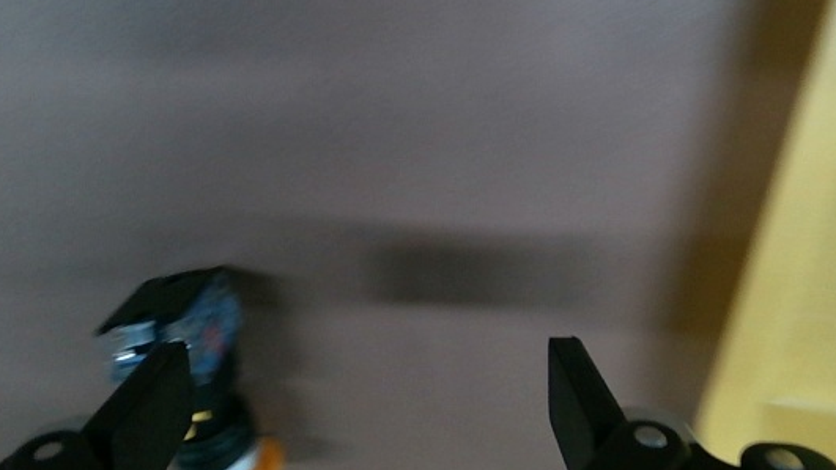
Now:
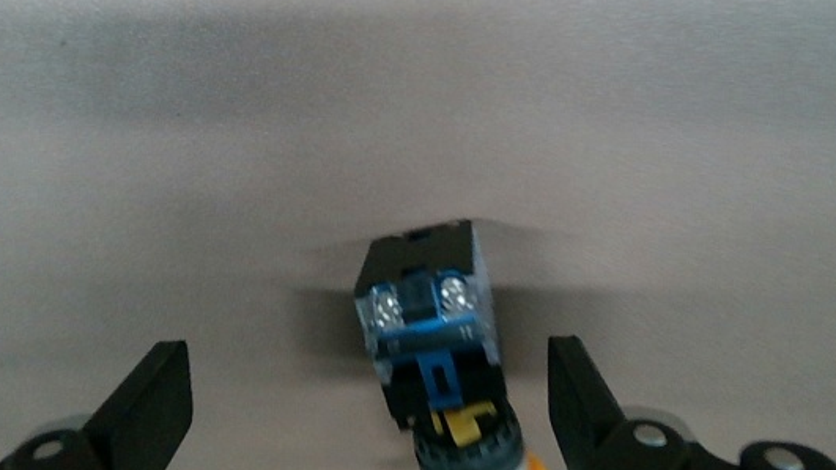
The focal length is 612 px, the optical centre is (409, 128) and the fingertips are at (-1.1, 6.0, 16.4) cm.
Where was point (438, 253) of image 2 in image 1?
[170, 300]
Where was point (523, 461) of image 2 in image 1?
[253, 448]
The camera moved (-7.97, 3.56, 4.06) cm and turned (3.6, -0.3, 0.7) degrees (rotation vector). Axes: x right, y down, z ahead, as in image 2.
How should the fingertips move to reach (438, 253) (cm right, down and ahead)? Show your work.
Match in image 1: (170, 300)
Lens distortion: small
With the camera's turn undone = (170, 300) rotated by (-3.6, 0.3, -0.7) degrees = (171, 345)
Disparity in x = 171 - 438 = -267 px
Pixels from centre = 171 - 409 = -238 px
Depth = (focal length * move right - pixels from centre * move ahead) / disparity = (612 * (-7.97) - (-238) * 4.06) / (-267) = (-4877.64 - (-966.28)) / (-267) = -3911.36 / (-267) = 14.6 cm
Right of the camera = (x - centre x) * depth / focal length = (438 - 409) * 14.6 / 612 = 0.7 cm
Down from the camera = (y - centre y) * depth / focal length = (253 - 128) * 14.6 / 612 = 3.0 cm
From the fingertips = (right, down, depth) - fingertips = (0.7, 3.0, 14.6) - (-1.1, 6.0, 16.4) = (1.8, -3.0, -1.8) cm
Would the fingertips close on that exact spot? no
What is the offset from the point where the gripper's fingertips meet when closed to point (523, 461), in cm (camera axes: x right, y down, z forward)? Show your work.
Match in image 1: (253, 448)
Lens distortion: small
With the camera's turn undone = (253, 448) rotated by (-3.6, 0.3, -0.7) degrees = (255, 500)
Disparity in x = 255 - 523 = -268 px
Pixels from centre = 255 - 409 = -154 px
Depth = (focal length * move right - pixels from centre * move ahead) / disparity = (612 * (-7.97) - (-154) * 4.06) / (-268) = (-4877.64 - (-625.24)) / (-268) = -4252.4 / (-268) = 15.9 cm
Right of the camera: about 3.0 cm
Down from the camera: about 8.8 cm
From the fingertips = (right, down, depth) - fingertips = (3.0, 8.8, 15.9) - (-1.1, 6.0, 16.4) = (4.1, 2.8, -0.5) cm
Would the fingertips close on that exact spot? no
